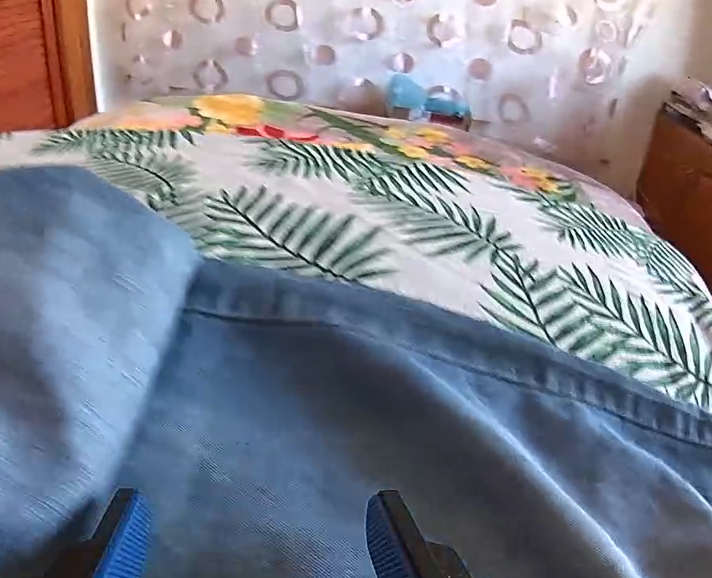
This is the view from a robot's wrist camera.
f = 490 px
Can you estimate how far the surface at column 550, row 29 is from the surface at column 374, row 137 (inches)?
Approximately 39.8 in.
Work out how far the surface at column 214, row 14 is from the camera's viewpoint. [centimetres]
Roughly 173.4 cm.
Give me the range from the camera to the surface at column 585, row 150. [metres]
Somewhere near 1.833 m.
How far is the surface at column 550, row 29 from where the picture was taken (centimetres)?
Maybe 159.9 cm.
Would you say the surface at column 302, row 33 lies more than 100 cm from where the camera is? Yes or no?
yes
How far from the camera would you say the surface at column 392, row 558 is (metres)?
About 0.096 m from the camera.
